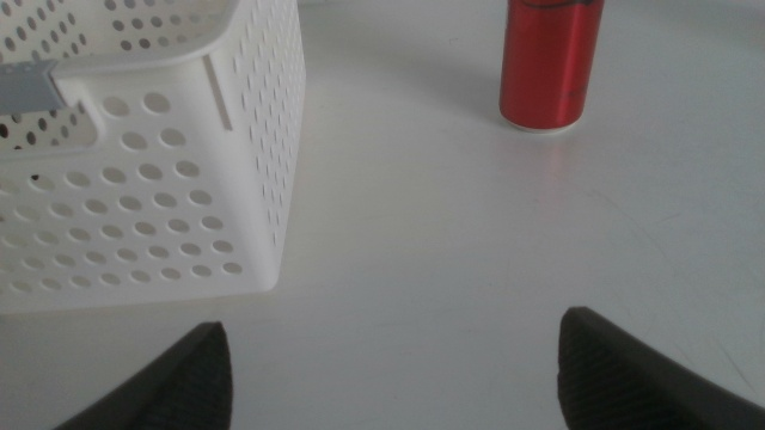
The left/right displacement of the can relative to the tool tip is 9.9 cm to the right.
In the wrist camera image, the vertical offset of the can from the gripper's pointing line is 4.1 cm up.
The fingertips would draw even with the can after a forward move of 24.2 cm.
